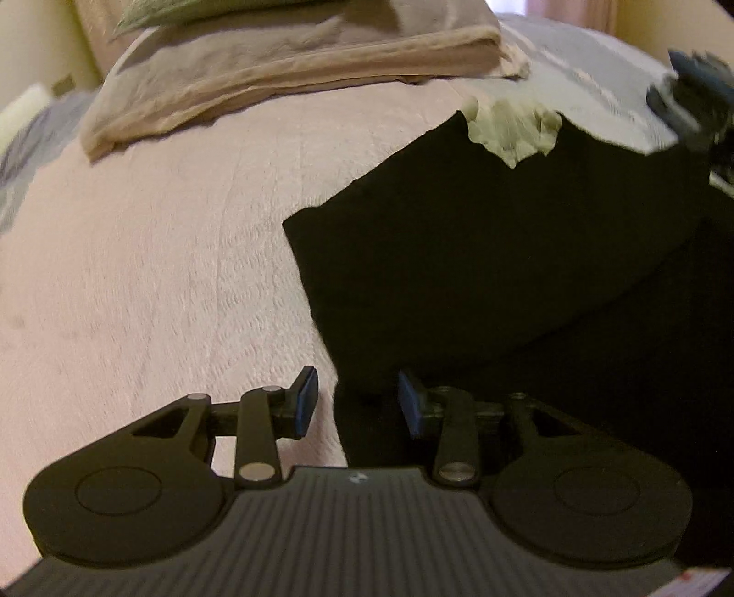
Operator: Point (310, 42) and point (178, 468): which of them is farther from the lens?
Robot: Point (310, 42).
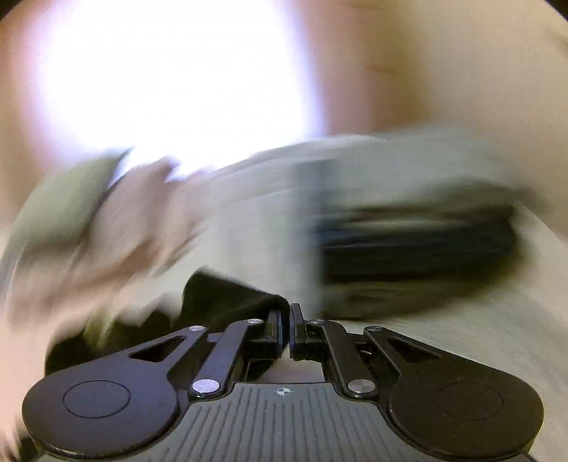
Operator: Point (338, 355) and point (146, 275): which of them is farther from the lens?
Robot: Point (146, 275).
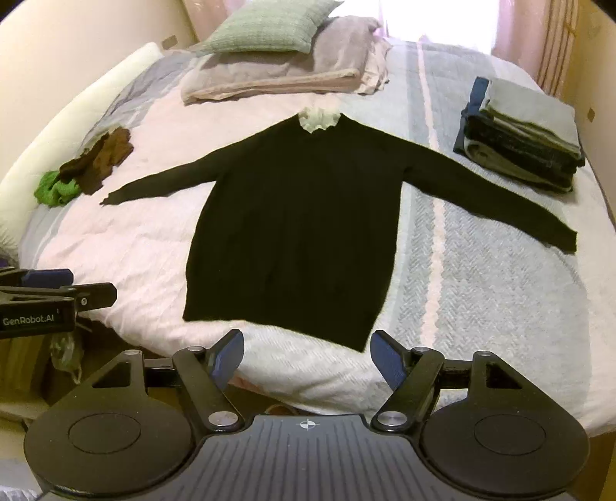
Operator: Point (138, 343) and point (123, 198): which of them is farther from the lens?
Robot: Point (123, 198).
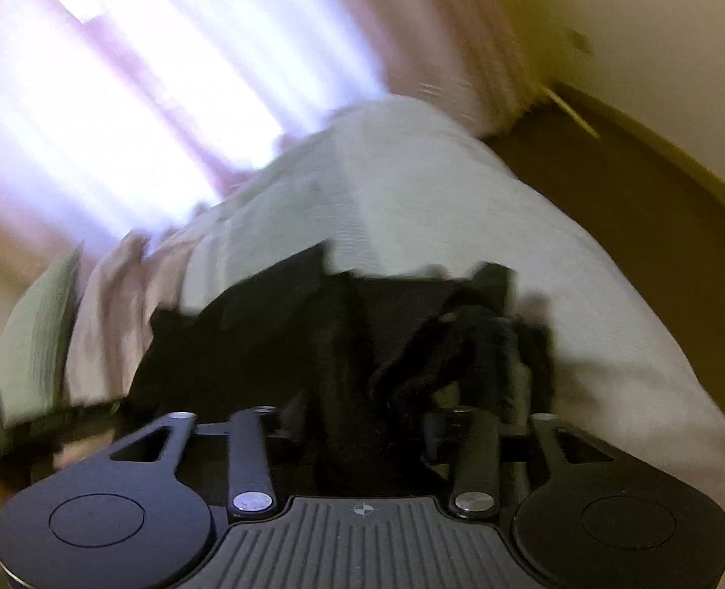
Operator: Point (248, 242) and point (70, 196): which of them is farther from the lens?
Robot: Point (70, 196).
